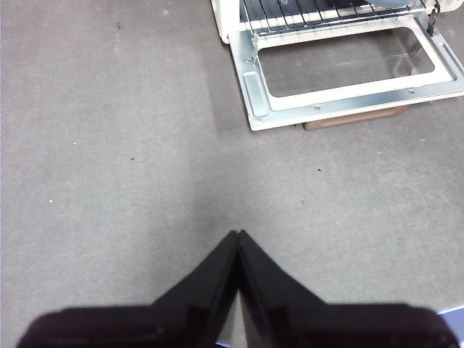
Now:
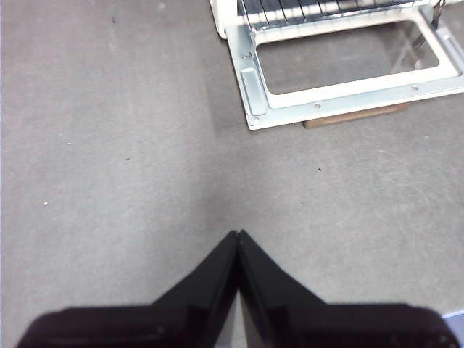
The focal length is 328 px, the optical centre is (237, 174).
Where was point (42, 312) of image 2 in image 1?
[47, 306]
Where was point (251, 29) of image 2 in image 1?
[254, 34]
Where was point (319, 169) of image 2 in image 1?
[319, 169]
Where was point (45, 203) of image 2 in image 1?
[51, 201]
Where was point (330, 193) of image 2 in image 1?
[329, 193]
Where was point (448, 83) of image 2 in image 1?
[443, 87]
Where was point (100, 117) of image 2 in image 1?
[105, 118]
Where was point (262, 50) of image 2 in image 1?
[263, 55]
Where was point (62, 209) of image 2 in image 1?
[68, 207]
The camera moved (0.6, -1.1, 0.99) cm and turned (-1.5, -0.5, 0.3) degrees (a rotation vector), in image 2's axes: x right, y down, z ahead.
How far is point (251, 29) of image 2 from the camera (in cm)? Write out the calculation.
Same point in image 1: (254, 34)
Lens distortion: small
Without the rotation = (254, 34) rotated by (1.5, 0.5, -0.3) degrees = (256, 24)
Parallax in x = 256 - 251 = 5 px, too small to triangulate
Depth ~ 43.8 cm
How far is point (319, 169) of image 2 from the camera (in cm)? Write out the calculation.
Same point in image 1: (319, 169)
Lens distortion: small
Without the rotation = (319, 169) rotated by (1.5, 0.5, -0.3) degrees = (322, 160)
Parallax in y = 160 - 169 = -9 px, too small to triangulate
Depth ~ 40.1 cm
